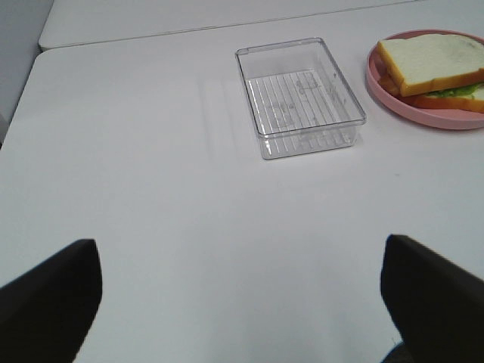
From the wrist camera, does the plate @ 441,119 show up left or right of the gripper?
right
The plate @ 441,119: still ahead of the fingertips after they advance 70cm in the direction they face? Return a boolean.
False
